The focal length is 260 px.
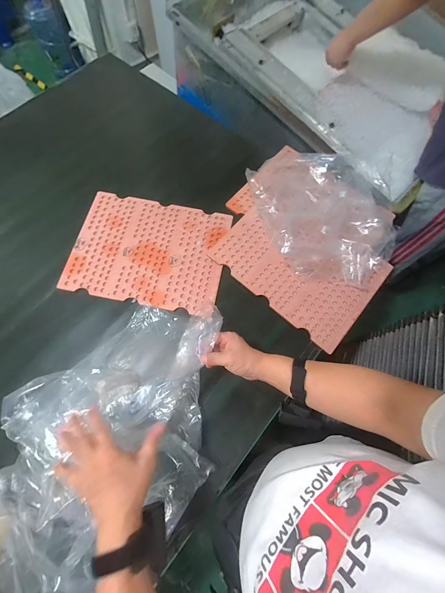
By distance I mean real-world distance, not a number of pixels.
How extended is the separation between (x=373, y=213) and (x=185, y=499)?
0.765 metres

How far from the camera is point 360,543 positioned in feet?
0.720

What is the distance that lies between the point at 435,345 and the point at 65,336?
87.2 centimetres

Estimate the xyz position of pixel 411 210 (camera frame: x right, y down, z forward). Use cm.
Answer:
(52.7, -23.9, 72.5)

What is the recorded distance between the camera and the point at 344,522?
0.828ft

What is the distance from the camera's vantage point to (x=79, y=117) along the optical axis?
32.48 inches

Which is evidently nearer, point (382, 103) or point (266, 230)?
point (266, 230)

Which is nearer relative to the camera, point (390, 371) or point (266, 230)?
point (266, 230)

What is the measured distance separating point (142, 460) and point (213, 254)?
45.2cm

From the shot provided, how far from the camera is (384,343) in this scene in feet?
2.695

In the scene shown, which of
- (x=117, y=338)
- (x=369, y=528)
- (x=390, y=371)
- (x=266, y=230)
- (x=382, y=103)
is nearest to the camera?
(x=369, y=528)

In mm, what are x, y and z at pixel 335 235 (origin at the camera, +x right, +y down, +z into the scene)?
(279, -150, 643)

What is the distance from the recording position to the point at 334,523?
26.2 cm

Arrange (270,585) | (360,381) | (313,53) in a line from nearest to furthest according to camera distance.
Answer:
(270,585) → (360,381) → (313,53)

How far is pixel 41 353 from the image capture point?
584 mm

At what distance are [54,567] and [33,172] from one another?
0.960 meters

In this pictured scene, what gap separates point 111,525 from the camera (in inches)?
12.34

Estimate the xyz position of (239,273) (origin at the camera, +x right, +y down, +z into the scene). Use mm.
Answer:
(42, -58, 640)

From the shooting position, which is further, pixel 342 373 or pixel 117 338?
pixel 117 338

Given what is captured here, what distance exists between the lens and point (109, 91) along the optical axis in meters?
0.817

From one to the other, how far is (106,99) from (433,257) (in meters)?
1.438

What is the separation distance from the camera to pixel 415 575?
175 millimetres

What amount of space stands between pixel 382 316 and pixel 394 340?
1.896 feet
